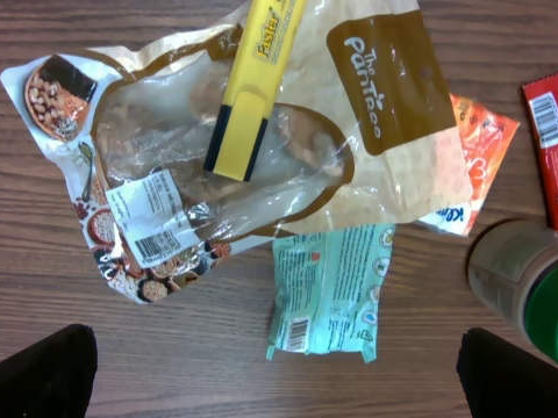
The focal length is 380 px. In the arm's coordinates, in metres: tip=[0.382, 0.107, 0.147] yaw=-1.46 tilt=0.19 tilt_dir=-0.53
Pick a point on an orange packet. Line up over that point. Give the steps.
Orange packet: pixel (488, 128)
Going straight down, the gripper lands at: (256, 210)
Offset right in the picture ≈ 0.134 m
Offset up in the picture ≈ 0.045 m
Picture right, in the arm's axes = (cos(yaw), sin(yaw)) = (cos(-1.46), sin(-1.46)) = (0.111, -0.994)
Picture up, in the arm's axes = (-sin(yaw), cos(yaw)) = (0.994, 0.111)
Move = offset right × picture right + offset up × picture up = 0.134 × (0.111, -0.994) + 0.045 × (0.994, 0.111) = (0.060, -0.128) m
Goal = tip + move = (0.382, 0.107) + (0.060, -0.128) = (0.442, -0.021) m
Distance to move = √(0.060² + (-0.128)²) = 0.141 m
Already lined up (within 0.02 m)? 0.141 ≥ 0.02, so no
